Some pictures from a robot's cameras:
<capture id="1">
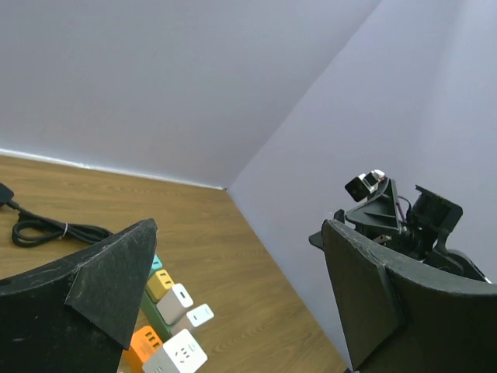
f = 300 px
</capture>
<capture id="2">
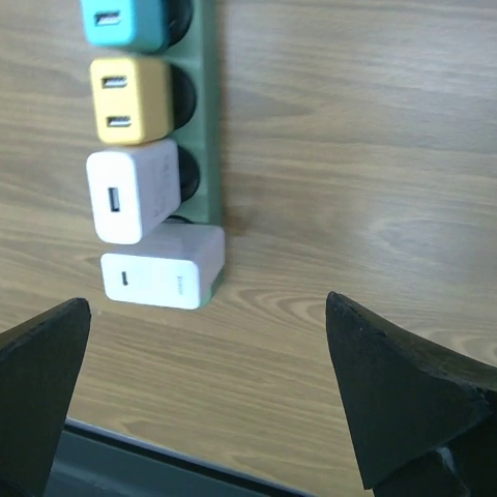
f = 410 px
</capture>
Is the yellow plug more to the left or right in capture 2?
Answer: left
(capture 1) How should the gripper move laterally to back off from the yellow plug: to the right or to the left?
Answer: right
